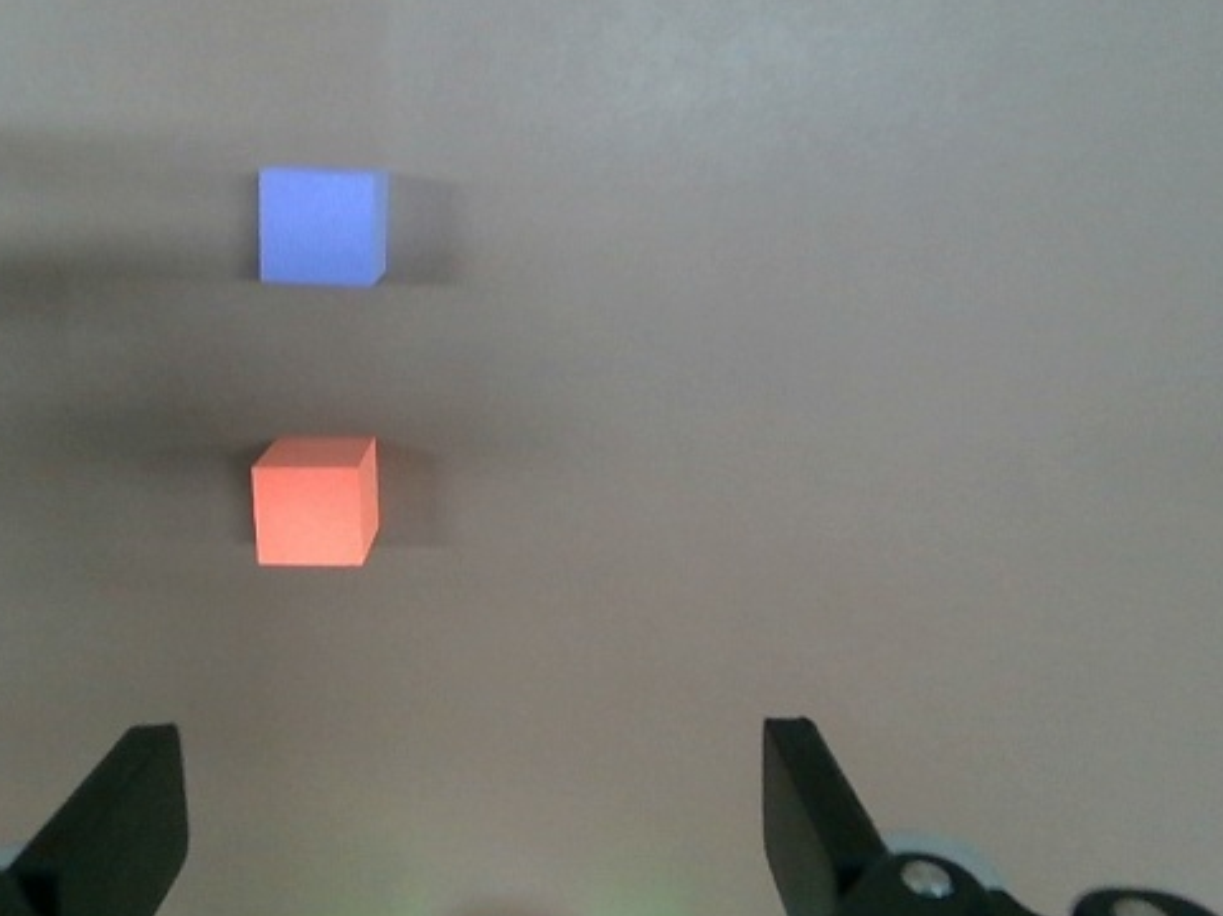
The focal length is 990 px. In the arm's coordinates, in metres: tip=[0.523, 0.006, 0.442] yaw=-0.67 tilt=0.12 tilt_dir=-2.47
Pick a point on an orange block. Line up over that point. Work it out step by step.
Orange block: at (315, 490)
Where the gripper would land: (532, 309)
Offset right in the picture ≈ -0.125 m
Offset up in the picture ≈ -0.094 m
Picture right, in the arm's axes = (cos(yaw), sin(yaw)) = (cos(-0.67), sin(-0.67)) = (0.784, -0.621)
Picture up, in the arm's axes = (-sin(yaw), cos(yaw)) = (0.621, 0.784)
Move = offset right · picture right + offset up · picture up = -0.125 · (0.784, -0.621) + (-0.094) · (0.621, 0.784) = (-0.156, 0.004) m
New position = tip + move = (0.523, 0.006) + (-0.156, 0.004) = (0.367, 0.010) m
Length of the move = √((-0.156)² + 0.004²) = 0.156 m
Lined up before the move (within 0.02 m)? 0.156 ≥ 0.02, so no
